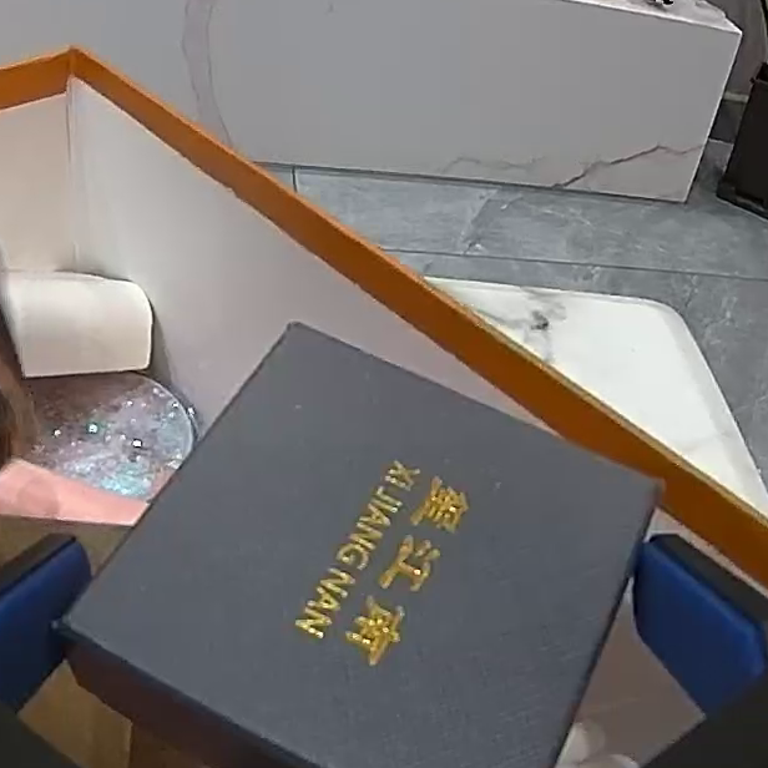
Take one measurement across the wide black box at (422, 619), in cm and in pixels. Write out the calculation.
Real size ~ 6.2 cm
Edge pixels: (154, 502), (583, 689)
Size in the image = sqrt((583 - 154)**2 + (689 - 502)**2) = 468 px
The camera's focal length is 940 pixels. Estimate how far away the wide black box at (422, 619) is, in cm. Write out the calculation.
Distance = focal length * real size / size in the image = 940 * 6.2 / 468 = 12.5 cm
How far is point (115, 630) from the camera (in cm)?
11.1
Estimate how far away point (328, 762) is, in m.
0.101
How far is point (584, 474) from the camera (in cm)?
13.2
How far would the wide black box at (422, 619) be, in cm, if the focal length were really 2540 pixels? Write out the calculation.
Distance = focal length * real size / size in the image = 2540 * 6.2 / 468 = 33.6 cm
